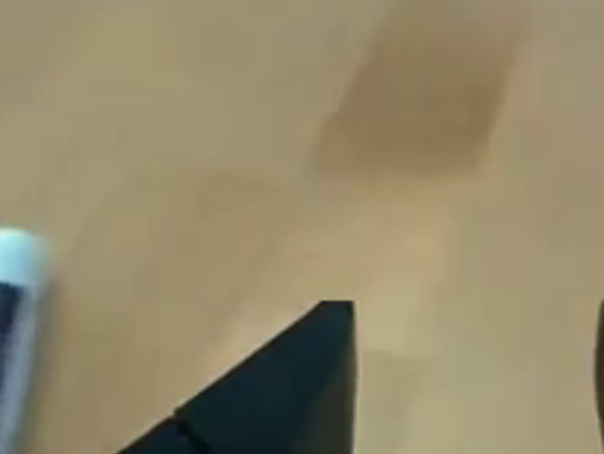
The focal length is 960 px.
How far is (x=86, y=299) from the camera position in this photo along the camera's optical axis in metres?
0.269

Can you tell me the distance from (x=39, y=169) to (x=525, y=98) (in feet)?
0.539

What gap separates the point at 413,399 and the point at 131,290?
0.277 ft

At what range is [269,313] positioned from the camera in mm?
264

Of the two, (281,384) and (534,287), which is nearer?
(281,384)

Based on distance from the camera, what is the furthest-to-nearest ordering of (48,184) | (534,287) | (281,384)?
(48,184) > (534,287) > (281,384)

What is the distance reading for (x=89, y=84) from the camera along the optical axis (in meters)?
0.339

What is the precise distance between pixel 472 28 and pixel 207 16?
0.102 meters

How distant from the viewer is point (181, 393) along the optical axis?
246mm

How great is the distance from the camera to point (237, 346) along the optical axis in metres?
0.256

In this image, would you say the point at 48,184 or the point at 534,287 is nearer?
the point at 534,287

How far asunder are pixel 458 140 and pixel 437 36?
0.061 metres

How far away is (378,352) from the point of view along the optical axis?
0.293ft

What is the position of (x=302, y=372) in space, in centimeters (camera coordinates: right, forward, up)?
(0.0, 8.4, -1.3)

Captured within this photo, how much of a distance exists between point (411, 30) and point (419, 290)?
13.1 cm

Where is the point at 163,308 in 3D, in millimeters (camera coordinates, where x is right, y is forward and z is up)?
(-37, 266, -22)

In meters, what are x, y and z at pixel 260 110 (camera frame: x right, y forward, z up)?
(-0.013, 0.327, 0.040)

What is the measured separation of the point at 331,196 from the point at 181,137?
56 millimetres

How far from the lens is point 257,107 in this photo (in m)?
0.328

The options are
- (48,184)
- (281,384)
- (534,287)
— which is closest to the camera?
(281,384)

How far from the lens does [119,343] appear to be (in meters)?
0.258

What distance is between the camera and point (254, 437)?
0.073 metres
